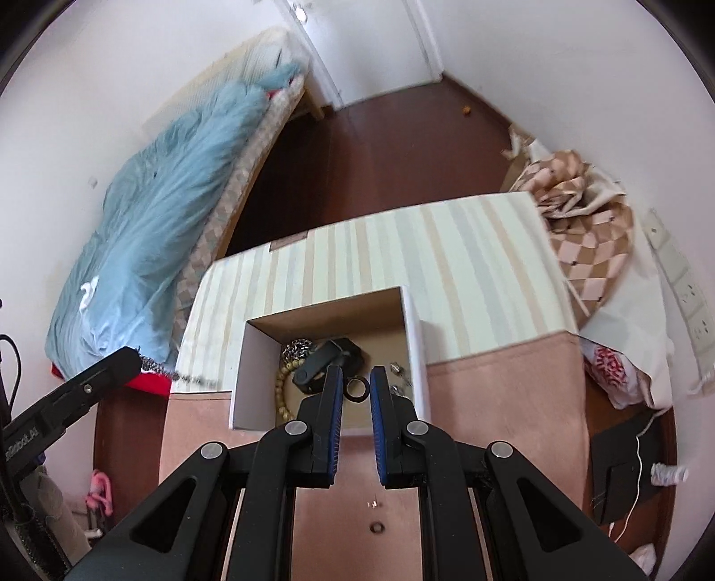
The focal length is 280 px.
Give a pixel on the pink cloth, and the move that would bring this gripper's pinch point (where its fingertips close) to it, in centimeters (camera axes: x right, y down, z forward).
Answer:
(505,402), offset (13.8, 5.6, 8.8)

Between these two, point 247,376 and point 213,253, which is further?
point 213,253

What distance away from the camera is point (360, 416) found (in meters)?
0.255

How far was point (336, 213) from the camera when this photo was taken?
1155mm

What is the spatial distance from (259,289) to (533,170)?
70.3 cm

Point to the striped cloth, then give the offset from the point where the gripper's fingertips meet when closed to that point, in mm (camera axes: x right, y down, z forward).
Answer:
[402, 255], offset (59, -98, 212)

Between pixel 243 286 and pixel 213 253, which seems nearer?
pixel 243 286

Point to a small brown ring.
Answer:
(376, 528)

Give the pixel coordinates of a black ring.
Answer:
(356,389)

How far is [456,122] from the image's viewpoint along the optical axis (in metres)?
1.234

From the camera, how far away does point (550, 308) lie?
23.9 cm

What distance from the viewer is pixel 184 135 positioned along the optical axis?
1.280 m

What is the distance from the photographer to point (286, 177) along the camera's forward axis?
151.6cm

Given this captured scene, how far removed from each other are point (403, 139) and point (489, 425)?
1486mm

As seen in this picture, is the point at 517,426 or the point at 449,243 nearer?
the point at 517,426

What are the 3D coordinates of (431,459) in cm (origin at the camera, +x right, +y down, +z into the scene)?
(2.1, 4.3, 6.5)

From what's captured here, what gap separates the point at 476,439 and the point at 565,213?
0.614m

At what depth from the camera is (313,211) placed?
4.026ft

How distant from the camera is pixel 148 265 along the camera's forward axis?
1.417 ft

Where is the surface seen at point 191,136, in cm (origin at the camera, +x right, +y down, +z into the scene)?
(-102.0, -103.8, 125.6)

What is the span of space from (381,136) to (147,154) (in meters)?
1.713
